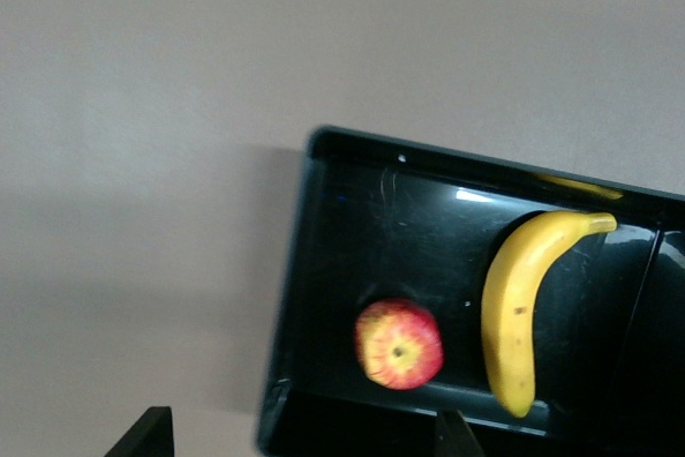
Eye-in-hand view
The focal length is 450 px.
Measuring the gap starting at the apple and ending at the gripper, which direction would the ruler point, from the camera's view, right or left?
Left
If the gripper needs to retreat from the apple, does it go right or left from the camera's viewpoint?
Left
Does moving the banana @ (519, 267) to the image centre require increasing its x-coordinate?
No
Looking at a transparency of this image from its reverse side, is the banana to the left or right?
Left
